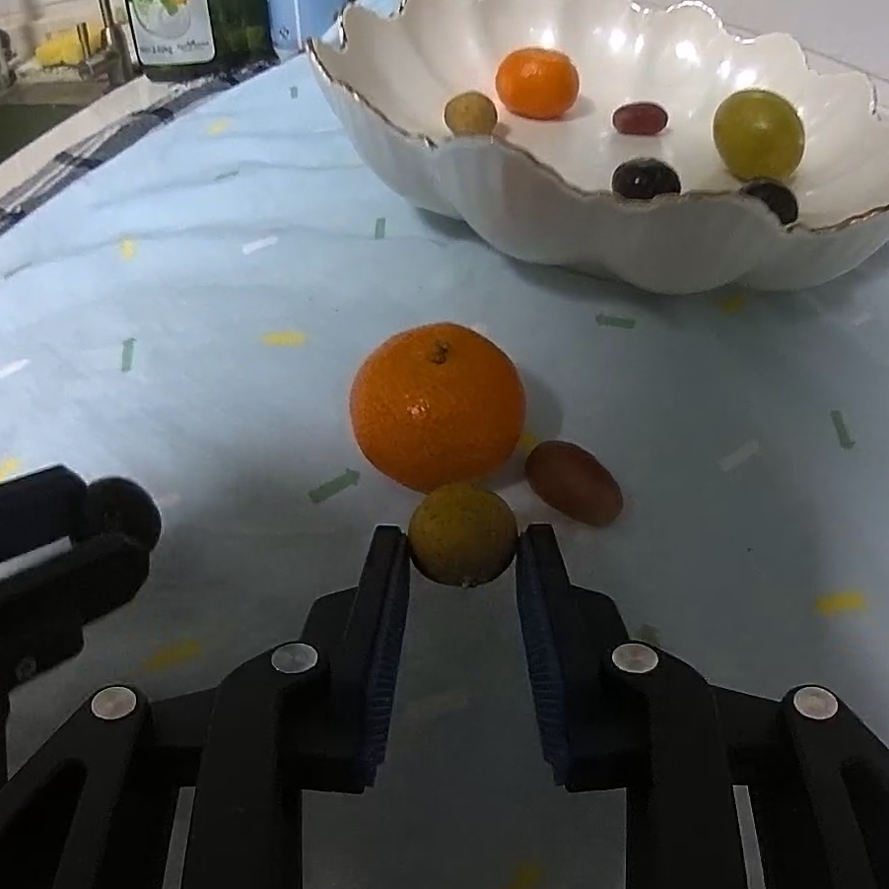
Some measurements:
**Question:** The small yellow-brown fruit at (461, 534) is the goal; which way does the green grape at (757, 132) move relative to the camera: farther or closer?
**Answer:** closer

**Question:** Which side of the green grape at (757, 132) is the red grape at (575, 482) on in the image, left or right?
**Answer:** left

**Question:** Versus the green grape at (757, 132), is the small yellow-brown fruit at (461, 534) further right or further left in the image?
**Answer:** left

**Question:** Which direction, right or left, gets the small yellow-brown fruit at (461, 534) over to the white scalloped bowl at (651, 253)?
**Answer:** right

